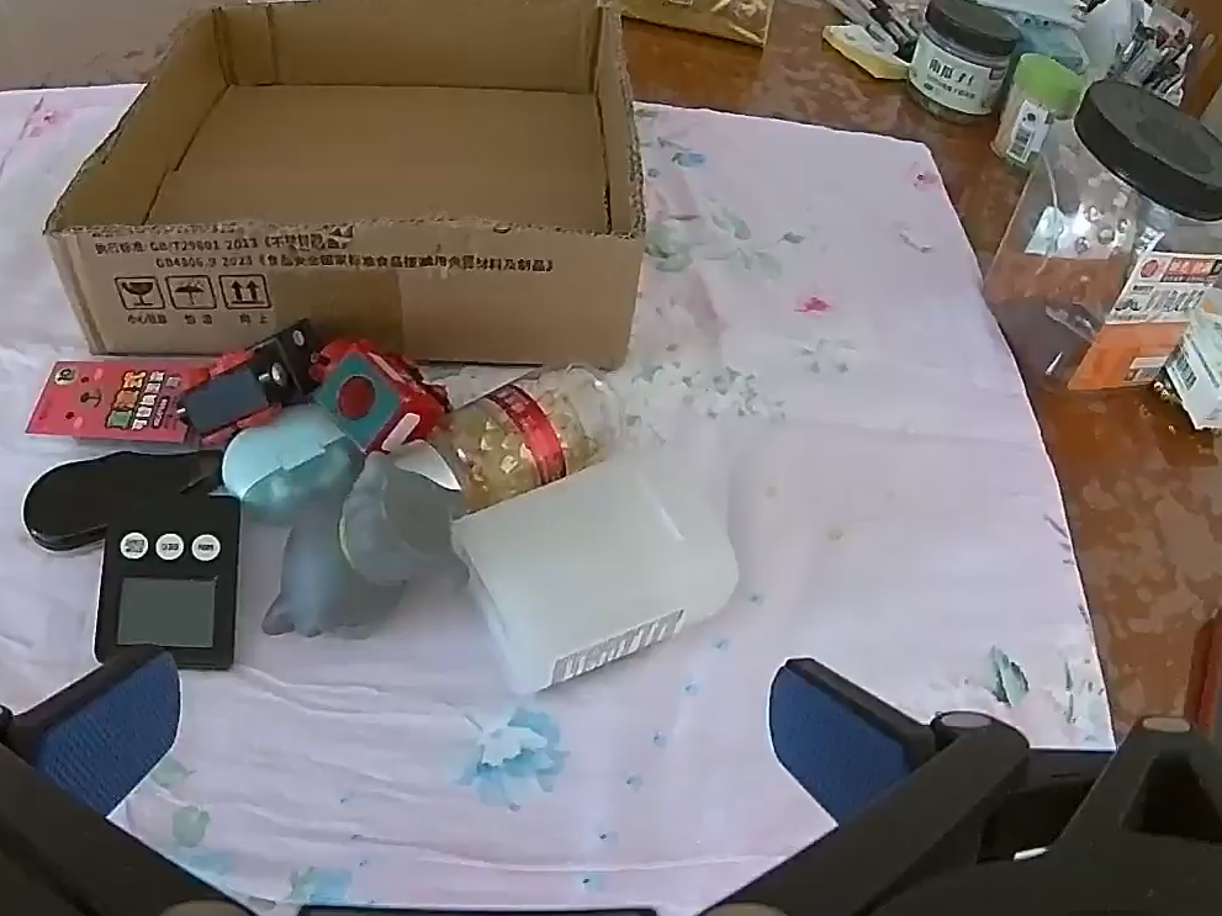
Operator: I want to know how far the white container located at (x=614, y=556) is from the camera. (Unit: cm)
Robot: ~30.5 cm
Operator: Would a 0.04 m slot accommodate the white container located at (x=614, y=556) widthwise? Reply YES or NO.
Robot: NO
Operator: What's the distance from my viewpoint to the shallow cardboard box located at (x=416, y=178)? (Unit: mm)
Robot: ~479 mm
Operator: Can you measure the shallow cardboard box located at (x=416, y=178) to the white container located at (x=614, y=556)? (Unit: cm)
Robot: ~26.4 cm
